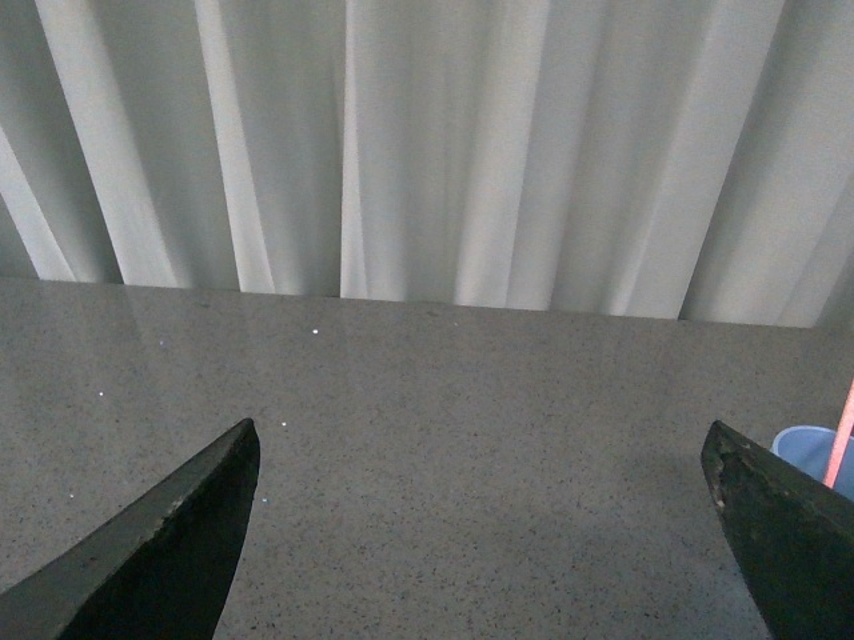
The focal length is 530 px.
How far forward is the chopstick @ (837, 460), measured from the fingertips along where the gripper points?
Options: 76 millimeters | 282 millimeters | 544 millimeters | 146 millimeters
146 millimeters
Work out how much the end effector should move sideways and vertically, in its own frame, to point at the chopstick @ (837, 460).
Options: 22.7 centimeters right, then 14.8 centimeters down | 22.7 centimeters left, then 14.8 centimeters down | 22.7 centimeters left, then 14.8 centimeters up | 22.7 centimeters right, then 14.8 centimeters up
22.7 centimeters right, then 14.8 centimeters down
